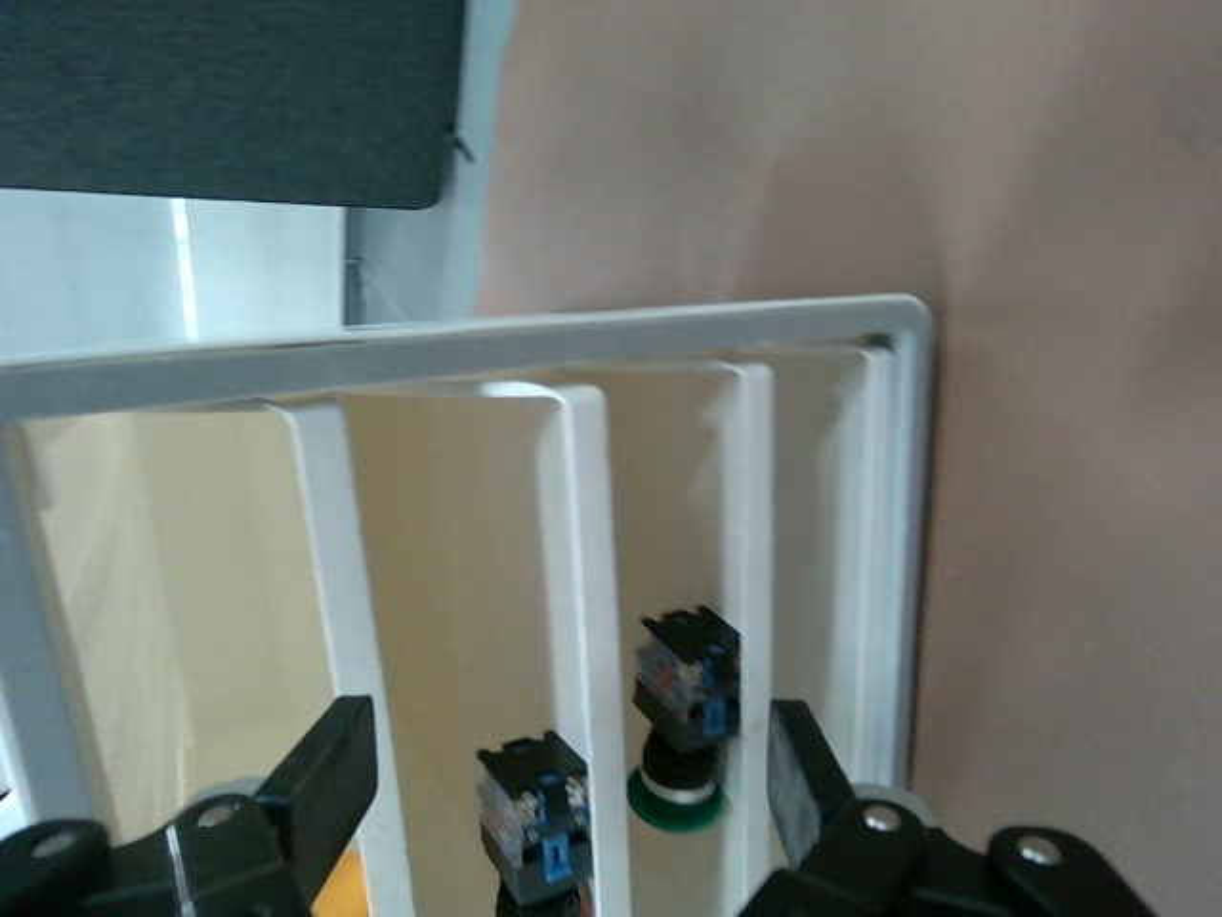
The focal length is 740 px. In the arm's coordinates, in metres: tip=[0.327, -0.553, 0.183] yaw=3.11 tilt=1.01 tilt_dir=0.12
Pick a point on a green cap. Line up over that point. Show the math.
Green cap: pixel (676, 801)
Spot straight below the gripper: (1030, 572)
Offset right in the image ≈ -0.063 m
Offset up in the image ≈ -0.086 m
Image right, in the arm's axes = (cos(yaw), sin(yaw)) = (cos(3.11), sin(3.11)) = (-1.000, 0.032)
Image up, in the arm's axes = (-sin(yaw), cos(yaw)) = (-0.032, -1.000)
Move = offset right × image right + offset up × image up = -0.063 × (-1.000, 0.032) + (-0.086) × (-0.032, -1.000) = (0.066, 0.084) m
Target = tip + move = (0.327, -0.553) + (0.066, 0.084) = (0.393, -0.469) m
Distance to move = √(0.066² + 0.084²) = 0.107 m
Lined up to begin with (within 0.02 m)? 0.107 ≥ 0.02, so no
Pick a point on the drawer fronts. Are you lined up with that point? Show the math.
Drawer fronts: pixel (571, 575)
Spot straight below the gripper: (1030, 572)
Offset right in the image ≈ -0.049 m
Offset up in the image ≈ 0.018 m
Image right, in the arm's axes = (cos(yaw), sin(yaw)) = (cos(3.11), sin(3.11)) = (-1.000, 0.032)
Image up, in the arm's axes = (-sin(yaw), cos(yaw)) = (-0.032, -1.000)
Move = offset right × image right + offset up × image up = -0.049 × (-1.000, 0.032) + 0.018 × (-0.032, -1.000) = (0.048, -0.020) m
Target = tip + move = (0.327, -0.553) + (0.048, -0.020) = (0.375, -0.573) m
Distance to move = √(0.048² + (-0.020)²) = 0.052 m
Lined up (within 0.02 m)? 0.052 ≥ 0.02, so no
